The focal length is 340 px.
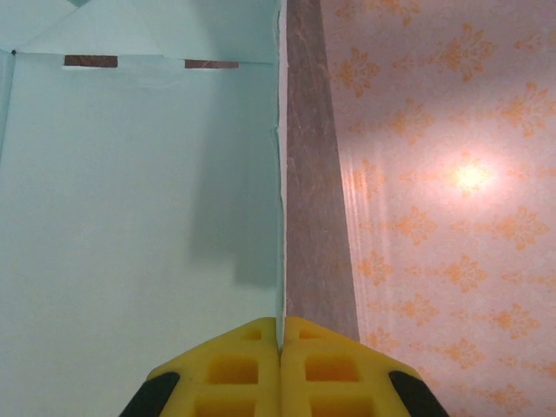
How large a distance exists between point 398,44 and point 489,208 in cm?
23.2

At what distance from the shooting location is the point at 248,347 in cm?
7.3

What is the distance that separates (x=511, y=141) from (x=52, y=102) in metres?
0.442

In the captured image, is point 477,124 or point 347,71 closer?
point 477,124

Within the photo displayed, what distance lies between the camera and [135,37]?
4.79 inches

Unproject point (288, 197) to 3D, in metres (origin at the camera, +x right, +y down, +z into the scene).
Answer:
(0.007, -0.008, 0.336)

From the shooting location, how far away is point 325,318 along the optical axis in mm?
430

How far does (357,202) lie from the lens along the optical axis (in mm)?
498

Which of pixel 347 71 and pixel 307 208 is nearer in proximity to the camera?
pixel 307 208

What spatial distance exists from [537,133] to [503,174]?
55mm

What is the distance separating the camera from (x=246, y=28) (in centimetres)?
11.9

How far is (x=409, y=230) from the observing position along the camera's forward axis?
18.93 inches

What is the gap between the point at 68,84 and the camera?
12.0 cm

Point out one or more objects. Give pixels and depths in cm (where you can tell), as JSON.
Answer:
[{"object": "mint panel", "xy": [140, 218]}, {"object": "patterned wall", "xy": [434, 174], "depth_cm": 43.9}]

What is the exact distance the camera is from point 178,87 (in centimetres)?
12.7

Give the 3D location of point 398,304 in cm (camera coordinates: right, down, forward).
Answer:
(18.4, 15.5, 53.2)

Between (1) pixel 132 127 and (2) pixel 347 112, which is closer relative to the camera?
(1) pixel 132 127

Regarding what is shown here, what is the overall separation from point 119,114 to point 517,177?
1.443 feet
